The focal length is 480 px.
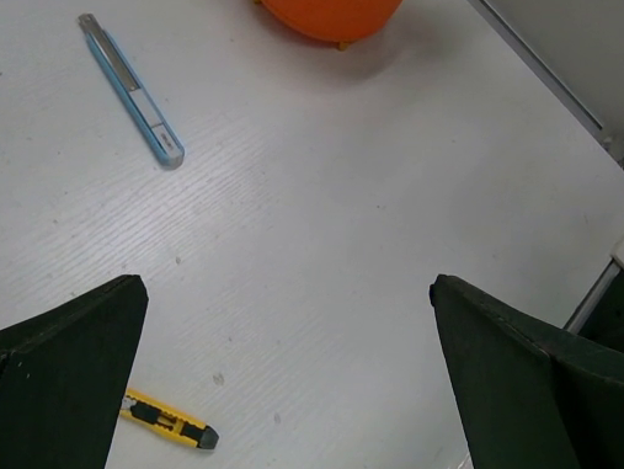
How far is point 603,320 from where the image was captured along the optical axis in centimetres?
43.2

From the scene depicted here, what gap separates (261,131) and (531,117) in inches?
11.67

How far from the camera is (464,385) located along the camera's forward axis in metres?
0.124

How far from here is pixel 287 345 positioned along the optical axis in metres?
0.331

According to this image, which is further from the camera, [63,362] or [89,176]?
[89,176]

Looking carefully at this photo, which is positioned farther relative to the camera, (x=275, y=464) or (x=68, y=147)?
(x=68, y=147)

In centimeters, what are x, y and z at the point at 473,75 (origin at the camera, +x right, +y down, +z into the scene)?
(16.7, -16.4, 49.7)

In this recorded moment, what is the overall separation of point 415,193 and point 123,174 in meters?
0.235

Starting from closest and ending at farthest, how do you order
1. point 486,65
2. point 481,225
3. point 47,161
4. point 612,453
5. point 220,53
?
point 612,453 < point 47,161 < point 220,53 < point 481,225 < point 486,65

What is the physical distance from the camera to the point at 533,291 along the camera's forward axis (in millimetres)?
419

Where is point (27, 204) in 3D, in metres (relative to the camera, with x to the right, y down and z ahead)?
(-0.184, -0.019, 0.307)

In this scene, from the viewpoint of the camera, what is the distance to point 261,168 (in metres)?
0.374

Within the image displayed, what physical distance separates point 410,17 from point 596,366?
49.0 centimetres

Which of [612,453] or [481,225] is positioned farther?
[481,225]

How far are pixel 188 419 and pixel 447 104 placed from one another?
0.363 m

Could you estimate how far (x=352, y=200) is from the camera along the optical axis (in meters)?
0.391

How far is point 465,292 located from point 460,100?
397 millimetres

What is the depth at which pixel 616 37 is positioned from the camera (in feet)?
1.731

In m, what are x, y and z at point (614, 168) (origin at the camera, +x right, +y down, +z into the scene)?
(0.328, -0.072, 0.519)

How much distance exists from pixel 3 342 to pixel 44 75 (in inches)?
12.43

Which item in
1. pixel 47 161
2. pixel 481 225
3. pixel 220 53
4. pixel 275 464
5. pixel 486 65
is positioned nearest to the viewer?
pixel 275 464

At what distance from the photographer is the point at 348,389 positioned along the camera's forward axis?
1.096 ft

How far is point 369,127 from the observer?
1.395 ft
